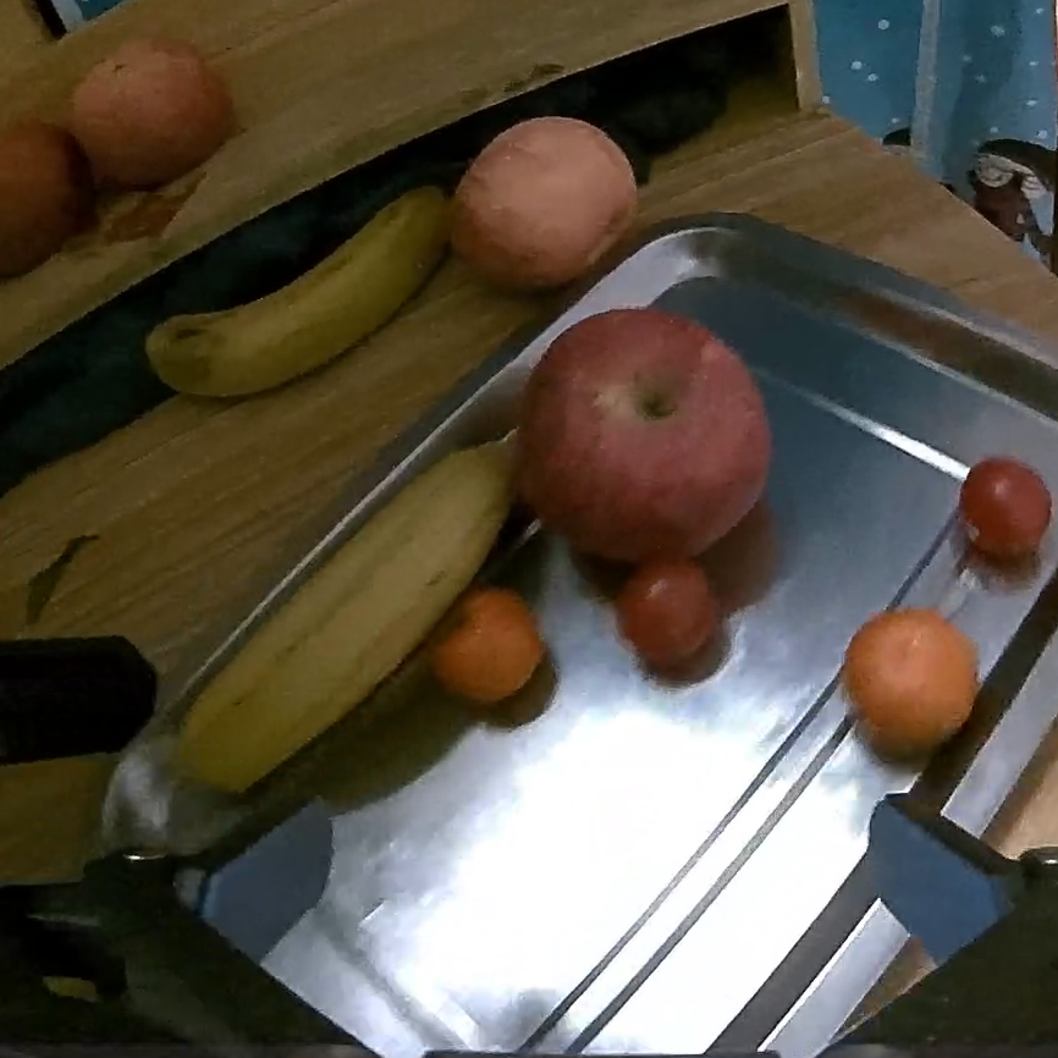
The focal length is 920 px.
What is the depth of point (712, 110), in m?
0.355
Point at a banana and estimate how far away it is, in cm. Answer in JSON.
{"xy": [359, 626], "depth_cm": 21.3}
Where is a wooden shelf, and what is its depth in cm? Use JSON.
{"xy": [396, 27], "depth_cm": 35.0}
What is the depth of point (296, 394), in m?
0.330
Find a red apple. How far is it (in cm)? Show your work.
Position in the image: (646, 436)
Opposite edges: (514, 437), (771, 437)
Apparent span = 771 − 514 = 257 px
Physical span ≈ 6.5 cm
Depth = focal length × physical span ÷ apparent span = 920 × 6.5 ÷ 257 = 23.3 cm
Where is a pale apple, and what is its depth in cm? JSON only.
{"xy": [545, 204], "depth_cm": 28.2}
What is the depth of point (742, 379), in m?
0.227
